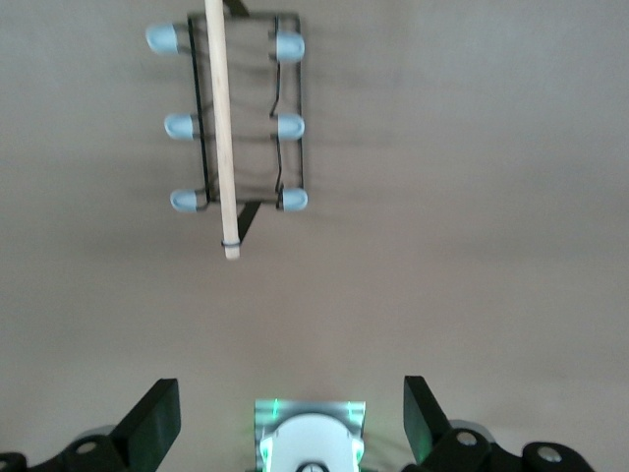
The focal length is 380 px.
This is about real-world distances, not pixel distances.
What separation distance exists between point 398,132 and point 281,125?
0.20 meters

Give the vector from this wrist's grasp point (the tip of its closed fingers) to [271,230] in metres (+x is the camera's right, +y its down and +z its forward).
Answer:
(-0.055, -0.076, 0.379)

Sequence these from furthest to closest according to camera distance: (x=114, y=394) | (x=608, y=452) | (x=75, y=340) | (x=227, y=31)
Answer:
(x=608, y=452)
(x=114, y=394)
(x=75, y=340)
(x=227, y=31)

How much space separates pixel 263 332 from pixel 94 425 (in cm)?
36.8

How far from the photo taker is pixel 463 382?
65.0 cm

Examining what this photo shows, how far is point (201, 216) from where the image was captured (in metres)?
0.53

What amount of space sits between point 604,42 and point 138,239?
0.66 meters

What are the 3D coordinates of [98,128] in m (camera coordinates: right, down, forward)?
(-0.283, -0.145, 0.488)

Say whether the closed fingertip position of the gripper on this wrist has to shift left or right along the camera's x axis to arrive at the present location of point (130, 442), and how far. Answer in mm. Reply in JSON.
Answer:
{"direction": "left", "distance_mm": 46}

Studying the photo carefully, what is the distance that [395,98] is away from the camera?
48.1 cm

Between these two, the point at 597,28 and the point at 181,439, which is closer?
the point at 597,28

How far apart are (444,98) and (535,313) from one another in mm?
369

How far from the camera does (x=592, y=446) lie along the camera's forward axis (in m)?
0.71

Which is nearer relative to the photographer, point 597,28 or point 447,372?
point 597,28

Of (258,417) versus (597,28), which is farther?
(258,417)

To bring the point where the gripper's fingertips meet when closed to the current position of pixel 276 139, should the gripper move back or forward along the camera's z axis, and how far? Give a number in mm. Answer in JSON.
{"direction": "forward", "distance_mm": 332}

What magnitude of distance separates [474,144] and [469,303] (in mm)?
245

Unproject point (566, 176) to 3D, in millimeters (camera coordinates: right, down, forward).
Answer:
(344, -88, 521)

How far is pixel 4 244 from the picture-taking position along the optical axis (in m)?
0.54

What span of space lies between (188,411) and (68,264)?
31.9 centimetres

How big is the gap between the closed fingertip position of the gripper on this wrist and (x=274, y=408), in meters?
0.56

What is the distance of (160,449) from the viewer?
0.13m

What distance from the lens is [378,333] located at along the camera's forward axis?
610 millimetres

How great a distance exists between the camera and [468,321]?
60.4 centimetres

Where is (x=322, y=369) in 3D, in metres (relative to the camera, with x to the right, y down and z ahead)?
(0.009, 0.215, 0.634)

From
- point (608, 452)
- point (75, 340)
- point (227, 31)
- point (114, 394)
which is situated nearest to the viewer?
point (227, 31)

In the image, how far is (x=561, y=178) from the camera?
522mm
